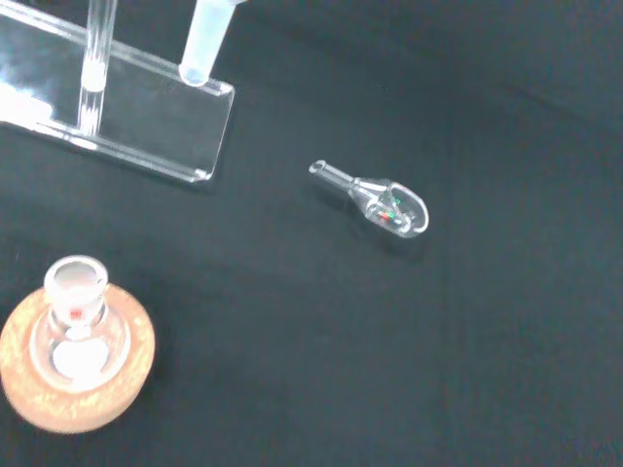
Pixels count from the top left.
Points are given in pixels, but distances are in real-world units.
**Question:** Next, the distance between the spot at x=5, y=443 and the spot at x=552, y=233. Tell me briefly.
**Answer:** Estimated: 18.7 inches.

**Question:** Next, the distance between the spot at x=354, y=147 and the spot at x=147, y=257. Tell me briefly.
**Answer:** Estimated: 8.4 inches.

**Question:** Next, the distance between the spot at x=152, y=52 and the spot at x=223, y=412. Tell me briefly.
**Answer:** Estimated: 11.5 inches.

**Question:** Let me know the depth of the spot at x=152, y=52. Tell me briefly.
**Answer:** 19.0 inches from the camera.

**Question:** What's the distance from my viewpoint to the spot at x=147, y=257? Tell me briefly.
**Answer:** The spot at x=147, y=257 sits about 15.6 inches away.

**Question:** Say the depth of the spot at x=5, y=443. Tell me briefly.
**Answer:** 12.5 inches or so.

